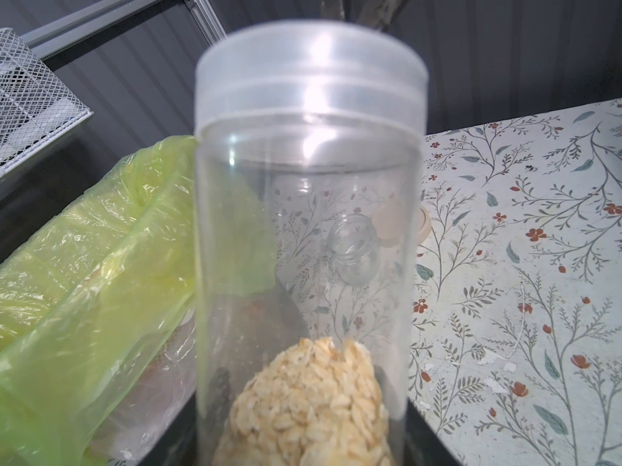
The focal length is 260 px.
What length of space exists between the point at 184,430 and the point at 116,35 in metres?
0.66

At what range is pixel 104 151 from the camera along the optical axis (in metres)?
0.46

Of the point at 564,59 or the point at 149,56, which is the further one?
the point at 149,56

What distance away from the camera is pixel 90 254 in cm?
29.8

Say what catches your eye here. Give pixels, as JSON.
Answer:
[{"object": "oatmeal", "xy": [306, 407]}]

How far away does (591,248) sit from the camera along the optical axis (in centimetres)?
30.9

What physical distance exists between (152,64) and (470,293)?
0.69 meters

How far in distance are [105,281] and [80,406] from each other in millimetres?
69

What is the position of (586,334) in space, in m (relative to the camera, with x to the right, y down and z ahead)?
(0.261, 0.091, 0.265)

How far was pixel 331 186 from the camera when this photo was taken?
56mm

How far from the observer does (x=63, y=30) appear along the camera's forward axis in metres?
0.40

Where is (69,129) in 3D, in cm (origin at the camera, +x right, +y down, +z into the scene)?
(-32.1, -12.9, 32.8)

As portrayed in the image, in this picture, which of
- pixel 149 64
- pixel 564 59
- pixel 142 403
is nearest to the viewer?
pixel 142 403

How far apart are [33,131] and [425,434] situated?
470 millimetres

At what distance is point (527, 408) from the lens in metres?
0.25

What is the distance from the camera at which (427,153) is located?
0.53 meters

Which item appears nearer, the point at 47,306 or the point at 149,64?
the point at 47,306

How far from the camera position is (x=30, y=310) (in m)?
0.25
